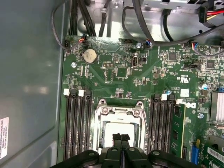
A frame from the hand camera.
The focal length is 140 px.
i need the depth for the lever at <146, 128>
20.5 cm

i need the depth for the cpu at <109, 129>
19.9 cm

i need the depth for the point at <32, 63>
13.4 cm

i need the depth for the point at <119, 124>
19.9 cm

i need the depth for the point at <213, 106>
20.0 cm

